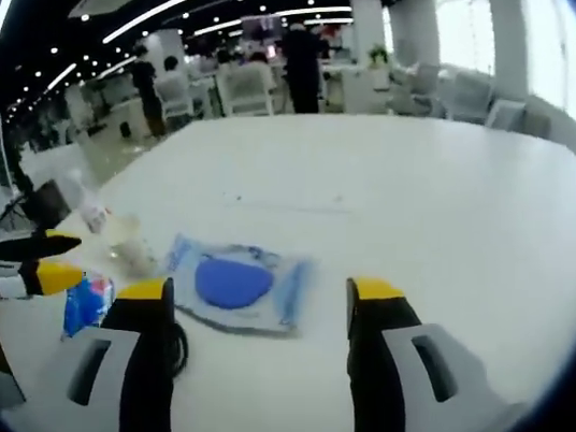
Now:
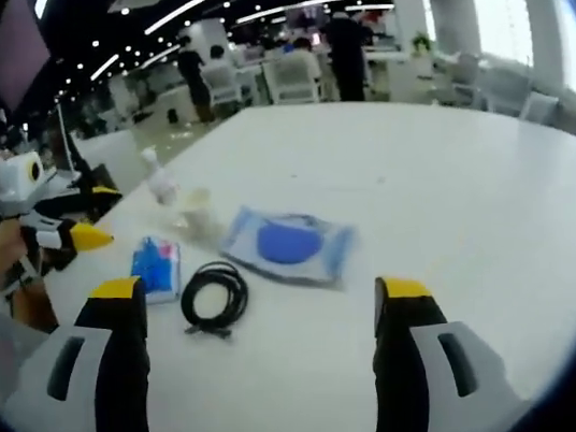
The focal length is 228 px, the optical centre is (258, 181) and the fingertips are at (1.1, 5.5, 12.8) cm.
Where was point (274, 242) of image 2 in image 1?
[216, 281]
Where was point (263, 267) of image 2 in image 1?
[204, 313]
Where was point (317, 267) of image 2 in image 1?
[268, 312]
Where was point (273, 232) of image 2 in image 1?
[215, 269]
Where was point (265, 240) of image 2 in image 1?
[206, 279]
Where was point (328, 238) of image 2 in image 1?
[279, 275]
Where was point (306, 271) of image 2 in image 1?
[255, 317]
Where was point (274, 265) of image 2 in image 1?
[217, 312]
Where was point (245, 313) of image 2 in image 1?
[186, 365]
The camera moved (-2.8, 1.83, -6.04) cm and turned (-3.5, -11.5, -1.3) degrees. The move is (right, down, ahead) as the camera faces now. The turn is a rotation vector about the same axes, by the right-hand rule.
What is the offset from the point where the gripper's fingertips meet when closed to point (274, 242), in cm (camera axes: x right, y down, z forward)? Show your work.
In image 1: (216, 281)
Lens distortion: too large to triangulate
Depth by eye ≈ 35.2 cm
Right of the camera ≈ 2.6 cm
Down from the camera ≈ 9.6 cm
From the fingertips = (right, down, depth) - fingertips = (2.6, 9.6, 35.2) - (1.1, 5.5, 12.8) = (1.5, 4.1, 22.4) cm
Would the fingertips close on that exact spot? no
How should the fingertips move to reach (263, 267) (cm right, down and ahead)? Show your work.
In image 1: (204, 313)
Lens distortion: too large to triangulate
Depth by eye ≈ 31.8 cm
Right of the camera ≈ 0.8 cm
Down from the camera ≈ 12.5 cm
From the fingertips = (right, down, depth) - fingertips = (0.8, 12.5, 31.8) - (1.1, 5.5, 12.8) = (-0.3, 7.0, 19.0) cm
Would the fingertips close on that exact spot? no
